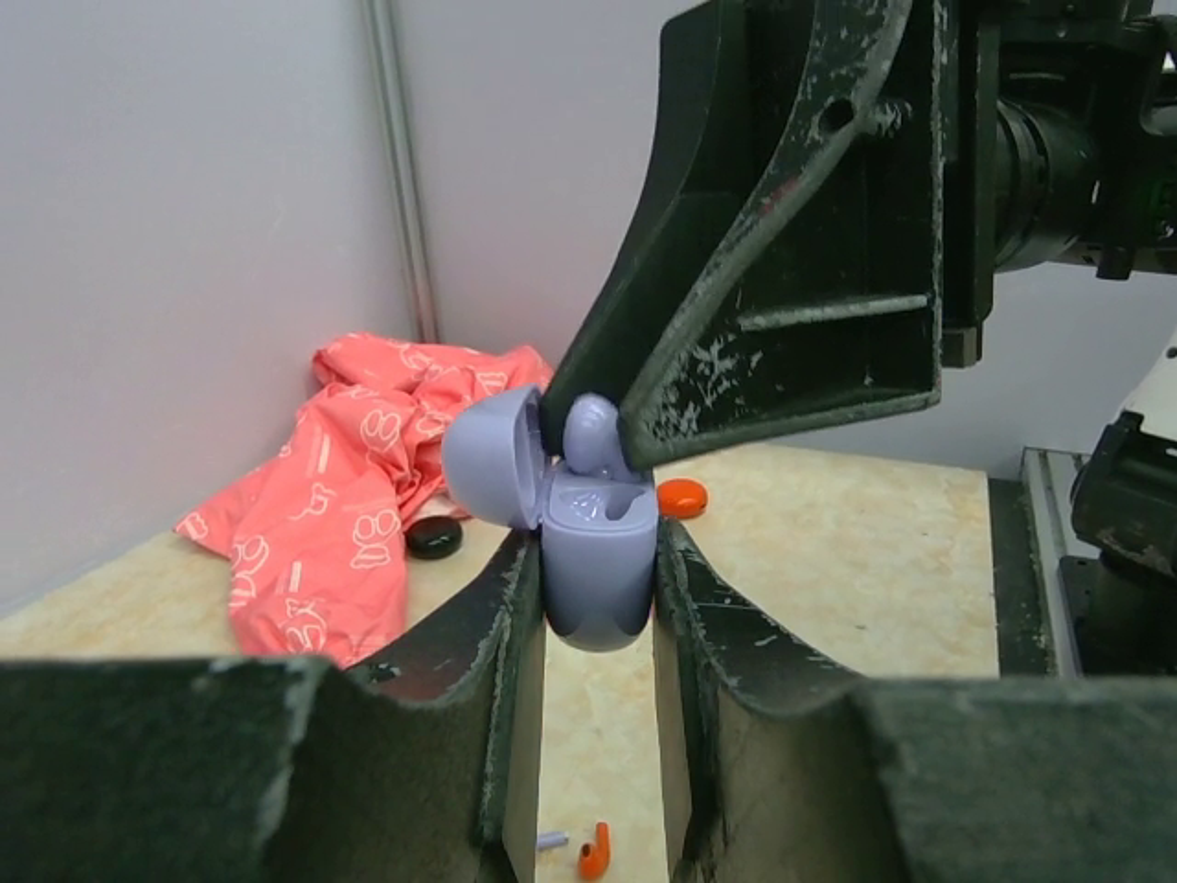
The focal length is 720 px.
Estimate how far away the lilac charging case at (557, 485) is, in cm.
12.6
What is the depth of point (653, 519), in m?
0.122
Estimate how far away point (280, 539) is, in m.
0.573
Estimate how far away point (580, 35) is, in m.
0.743
